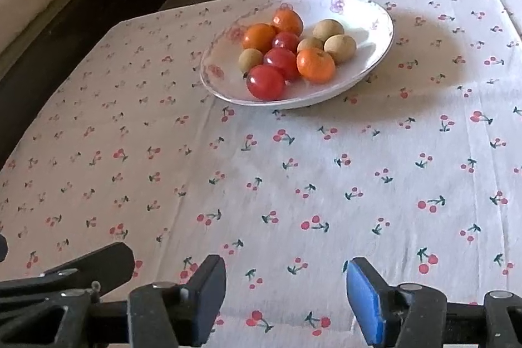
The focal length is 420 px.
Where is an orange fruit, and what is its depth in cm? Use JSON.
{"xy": [257, 38], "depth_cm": 39.7}
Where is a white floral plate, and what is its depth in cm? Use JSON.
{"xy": [363, 18], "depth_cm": 39.7}
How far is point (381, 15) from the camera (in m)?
0.37
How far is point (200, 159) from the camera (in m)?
0.35
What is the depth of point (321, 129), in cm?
33.7
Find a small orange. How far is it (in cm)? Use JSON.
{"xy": [316, 65], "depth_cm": 35.0}
